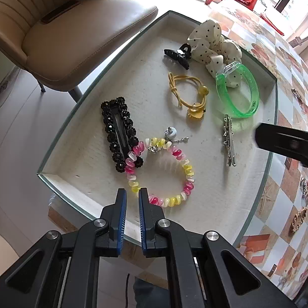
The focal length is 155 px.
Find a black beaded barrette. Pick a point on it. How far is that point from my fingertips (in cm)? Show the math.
Where the fingertips would meet: at (133, 193), depth ≈ 13.1 cm
Black beaded barrette: at (120, 134), depth ≈ 15.7 cm
Forward = object depth - fingertip depth = 15.7 - 13.1 = 2.6 cm
Right of the fingertips ≈ -1.3 cm
Down from the fingertips ≈ -5.3 cm
Straight-line distance = √(forward² + right² + down²) = √(2.6² + (-1.3)² + (-5.3)²) = 6.0 cm
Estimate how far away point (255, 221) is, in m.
0.152
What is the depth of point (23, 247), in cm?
67.3
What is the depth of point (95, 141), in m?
0.163
